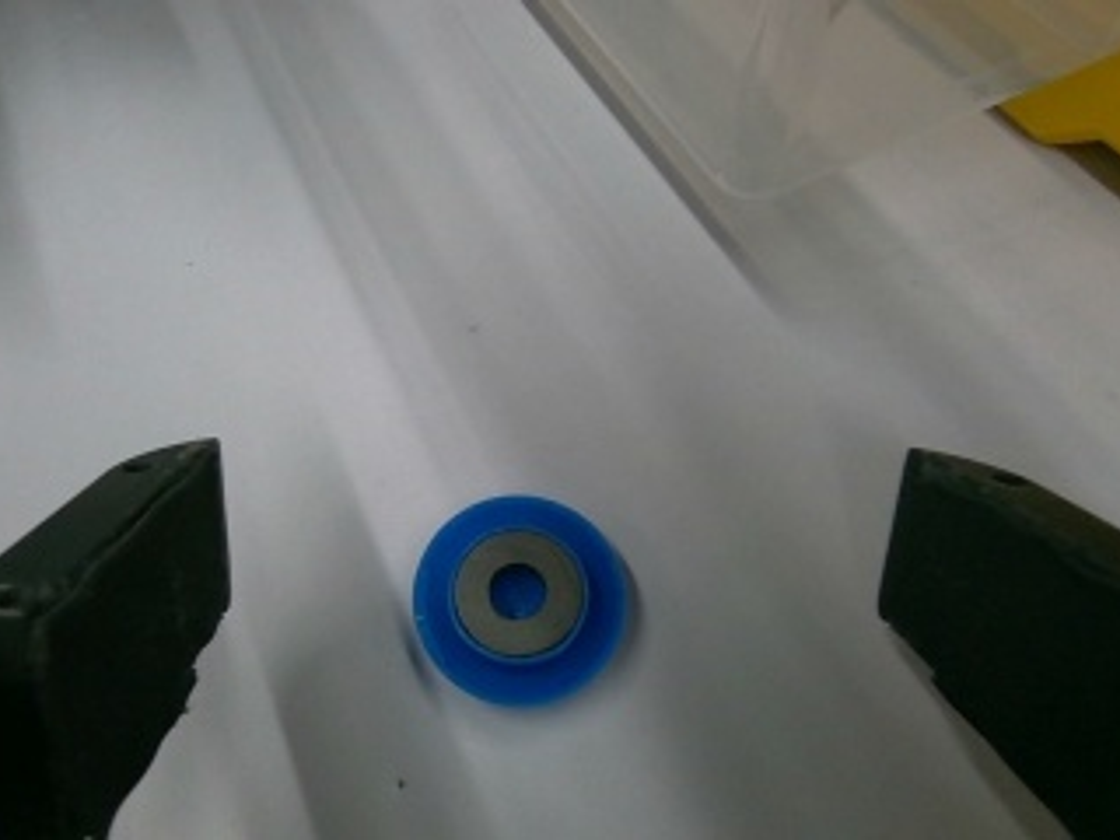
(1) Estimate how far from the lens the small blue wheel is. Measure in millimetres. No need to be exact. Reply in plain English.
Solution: The depth is 105 mm.
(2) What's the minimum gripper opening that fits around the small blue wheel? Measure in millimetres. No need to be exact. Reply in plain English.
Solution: Around 28 mm, I'd say.
